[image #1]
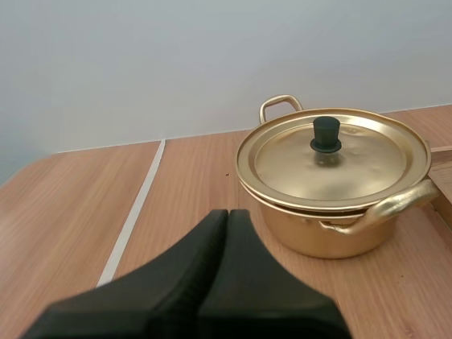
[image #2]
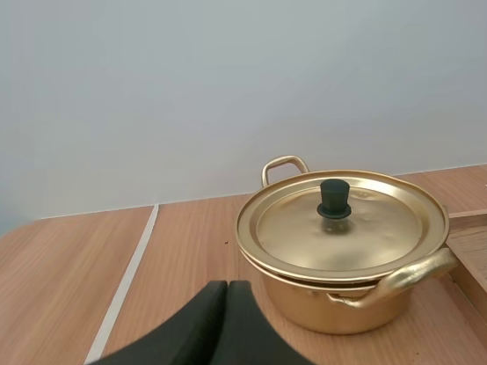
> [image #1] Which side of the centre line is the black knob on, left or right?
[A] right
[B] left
A
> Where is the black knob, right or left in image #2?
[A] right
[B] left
A
